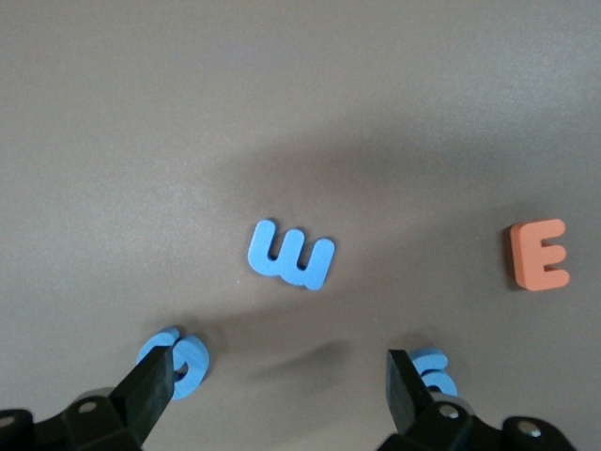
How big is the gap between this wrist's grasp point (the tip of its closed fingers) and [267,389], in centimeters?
2.2

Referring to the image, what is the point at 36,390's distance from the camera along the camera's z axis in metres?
0.176

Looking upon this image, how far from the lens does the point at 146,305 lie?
0.173m

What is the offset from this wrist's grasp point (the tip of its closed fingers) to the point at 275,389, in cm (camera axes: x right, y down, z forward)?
(-0.3, 1.6, 1.4)

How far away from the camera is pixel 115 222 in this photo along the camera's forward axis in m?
0.169

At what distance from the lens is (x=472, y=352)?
0.579 feet

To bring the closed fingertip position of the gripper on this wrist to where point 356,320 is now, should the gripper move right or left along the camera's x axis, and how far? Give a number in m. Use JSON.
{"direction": "right", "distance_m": 0.036}

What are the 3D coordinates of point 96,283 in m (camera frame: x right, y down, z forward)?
(-0.098, 0.026, 0.172)

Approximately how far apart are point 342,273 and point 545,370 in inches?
4.41

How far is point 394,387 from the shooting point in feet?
0.445

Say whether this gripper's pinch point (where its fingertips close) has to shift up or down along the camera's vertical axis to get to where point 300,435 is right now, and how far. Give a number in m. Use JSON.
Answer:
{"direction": "down", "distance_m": 0.040}

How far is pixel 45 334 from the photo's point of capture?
0.570 ft

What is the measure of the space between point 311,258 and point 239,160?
0.182ft

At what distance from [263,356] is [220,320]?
27mm

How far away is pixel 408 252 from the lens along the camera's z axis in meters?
0.171

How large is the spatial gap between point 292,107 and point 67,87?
0.334ft

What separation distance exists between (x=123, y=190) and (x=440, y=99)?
15.1 centimetres

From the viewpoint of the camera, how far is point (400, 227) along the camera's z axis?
0.559 feet

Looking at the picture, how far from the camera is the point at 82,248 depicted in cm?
17.0

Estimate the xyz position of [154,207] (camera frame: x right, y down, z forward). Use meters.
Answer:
(-0.069, -0.010, 0.168)

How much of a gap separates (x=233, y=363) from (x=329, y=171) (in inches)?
4.05

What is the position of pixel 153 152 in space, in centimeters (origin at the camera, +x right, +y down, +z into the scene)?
(-6.9, -3.5, 16.6)
